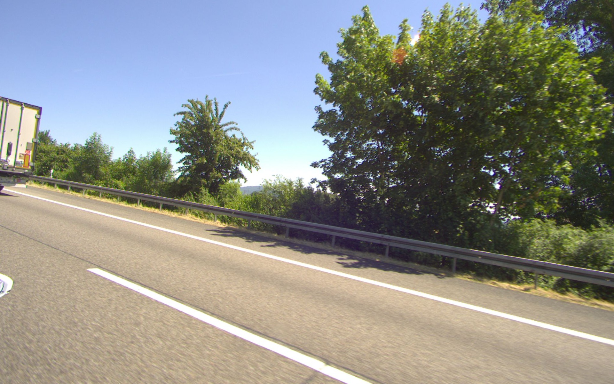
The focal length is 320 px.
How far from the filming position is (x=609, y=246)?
8.82 metres

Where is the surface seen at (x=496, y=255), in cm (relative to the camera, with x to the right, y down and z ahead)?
(613, 171, 1029)

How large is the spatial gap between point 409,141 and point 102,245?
40.7 feet

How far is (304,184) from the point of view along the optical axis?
53.5ft

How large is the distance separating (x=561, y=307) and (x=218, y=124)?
18.5 metres

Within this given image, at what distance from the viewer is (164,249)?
23.9 ft

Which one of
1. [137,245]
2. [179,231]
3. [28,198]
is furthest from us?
[28,198]

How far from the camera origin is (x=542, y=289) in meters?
8.44

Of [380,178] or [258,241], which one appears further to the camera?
[380,178]

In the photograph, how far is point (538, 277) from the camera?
9.41 metres

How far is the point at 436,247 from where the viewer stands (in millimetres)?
9271

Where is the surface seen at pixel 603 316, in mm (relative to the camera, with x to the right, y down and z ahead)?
(5895, 2230, 6301)

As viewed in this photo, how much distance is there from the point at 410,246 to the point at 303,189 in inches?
314

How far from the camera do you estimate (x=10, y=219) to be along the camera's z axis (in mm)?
8517

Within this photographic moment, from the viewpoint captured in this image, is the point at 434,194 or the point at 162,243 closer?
the point at 162,243

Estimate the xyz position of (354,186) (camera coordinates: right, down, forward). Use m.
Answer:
(1.95, -0.57, 13.32)

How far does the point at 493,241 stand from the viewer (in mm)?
10242

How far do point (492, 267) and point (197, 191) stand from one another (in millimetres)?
15716

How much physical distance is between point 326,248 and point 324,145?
605cm

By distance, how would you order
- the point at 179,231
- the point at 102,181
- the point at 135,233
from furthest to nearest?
the point at 102,181 > the point at 179,231 > the point at 135,233

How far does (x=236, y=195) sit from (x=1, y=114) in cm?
1063

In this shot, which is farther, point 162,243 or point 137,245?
point 162,243

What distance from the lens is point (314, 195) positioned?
15054 mm
